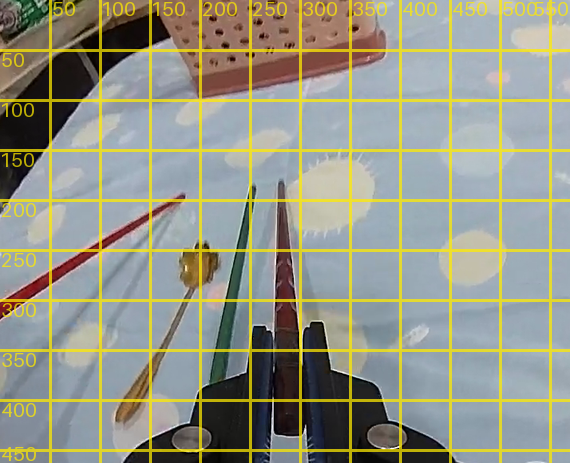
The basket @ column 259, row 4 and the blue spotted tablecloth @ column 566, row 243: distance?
roughly 29.9 centimetres

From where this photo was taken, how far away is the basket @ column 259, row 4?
roughly 37.9 centimetres

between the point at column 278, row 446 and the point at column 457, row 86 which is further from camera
the point at column 457, row 86

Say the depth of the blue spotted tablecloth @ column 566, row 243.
roughly 21.9 centimetres

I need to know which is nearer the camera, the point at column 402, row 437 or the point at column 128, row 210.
the point at column 402, row 437

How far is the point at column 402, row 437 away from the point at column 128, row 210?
roughly 33.1 centimetres

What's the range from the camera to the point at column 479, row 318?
roughly 21.4 centimetres

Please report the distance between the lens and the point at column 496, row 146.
roughly 28.1 centimetres

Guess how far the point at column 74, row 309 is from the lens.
roughly 31.5 centimetres

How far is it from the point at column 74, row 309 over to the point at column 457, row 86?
roughly 31.3 centimetres

